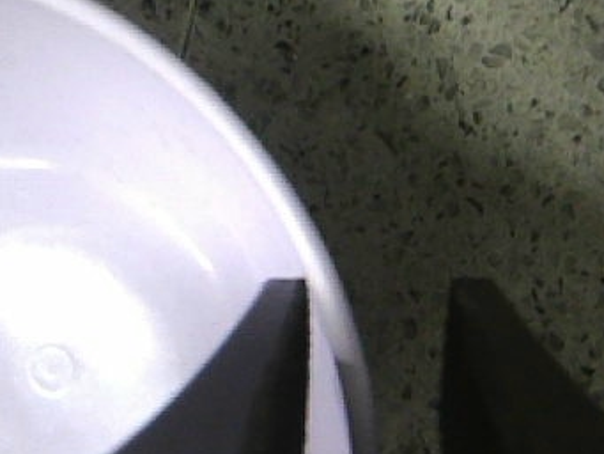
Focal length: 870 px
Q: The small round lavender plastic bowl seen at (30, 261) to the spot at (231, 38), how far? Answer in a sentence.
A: A string stretched from the small round lavender plastic bowl seen at (30, 261) to the spot at (231, 38) would measure 5.6 cm.
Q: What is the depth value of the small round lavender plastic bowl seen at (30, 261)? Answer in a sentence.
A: The camera is separated from the small round lavender plastic bowl seen at (30, 261) by 17.2 cm.
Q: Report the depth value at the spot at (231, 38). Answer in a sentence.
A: Along the camera's viewing axis, the spot at (231, 38) is 16.4 cm out.
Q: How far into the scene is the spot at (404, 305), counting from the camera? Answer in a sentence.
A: In this image, the depth of the spot at (404, 305) is roughly 16.6 cm.
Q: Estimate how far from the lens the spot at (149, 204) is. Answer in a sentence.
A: The range from the camera to the spot at (149, 204) is 16.0 cm.
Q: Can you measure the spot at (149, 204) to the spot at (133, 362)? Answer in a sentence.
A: The real-world distance between the spot at (149, 204) and the spot at (133, 362) is approximately 3.1 cm.
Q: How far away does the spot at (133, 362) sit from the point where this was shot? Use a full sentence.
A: The distance from the camera to the spot at (133, 362) comes out to 17.0 cm.
